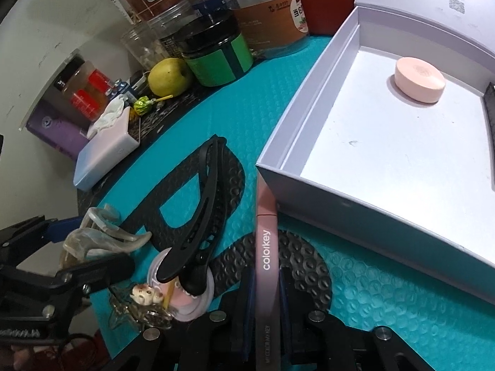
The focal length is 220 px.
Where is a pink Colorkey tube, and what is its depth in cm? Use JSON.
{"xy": [268, 254], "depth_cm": 12.0}
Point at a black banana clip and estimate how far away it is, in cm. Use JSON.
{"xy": [204, 208], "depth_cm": 14.5}
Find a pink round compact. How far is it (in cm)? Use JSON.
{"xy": [419, 80], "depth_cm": 12.4}
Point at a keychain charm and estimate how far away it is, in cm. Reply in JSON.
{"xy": [144, 293], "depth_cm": 12.6}
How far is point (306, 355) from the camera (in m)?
0.065
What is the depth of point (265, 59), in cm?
21.2
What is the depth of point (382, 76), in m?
0.157
